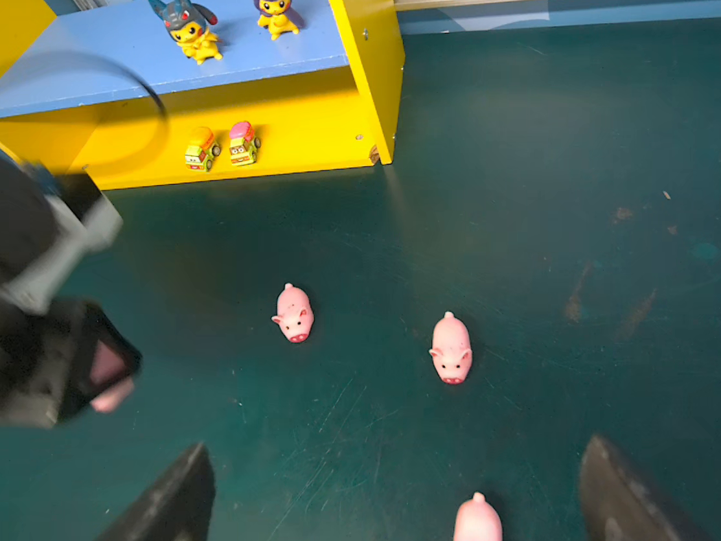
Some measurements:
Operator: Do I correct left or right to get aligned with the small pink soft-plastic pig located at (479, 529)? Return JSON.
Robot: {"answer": "right"}
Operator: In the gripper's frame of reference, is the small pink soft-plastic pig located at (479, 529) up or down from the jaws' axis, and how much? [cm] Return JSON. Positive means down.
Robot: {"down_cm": 20.4}
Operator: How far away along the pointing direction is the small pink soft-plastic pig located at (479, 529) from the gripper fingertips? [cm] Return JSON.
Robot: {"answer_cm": 10.8}
